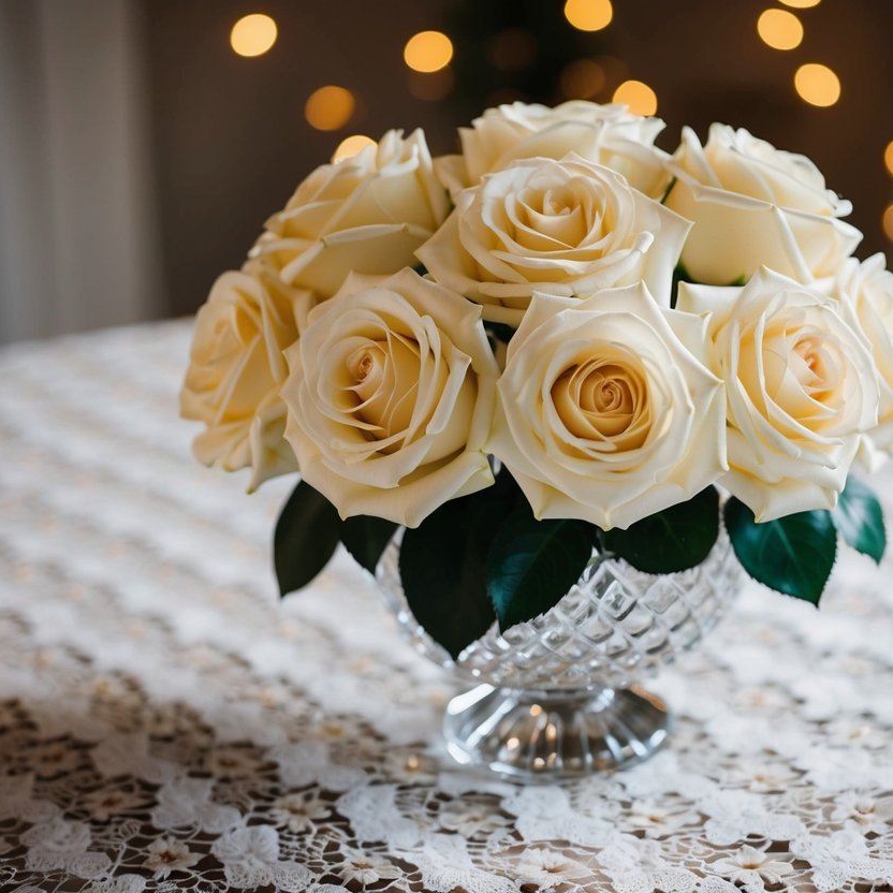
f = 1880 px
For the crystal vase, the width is 128 mm.
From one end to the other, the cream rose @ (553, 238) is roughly 96 mm.
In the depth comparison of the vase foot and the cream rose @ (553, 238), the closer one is the cream rose.
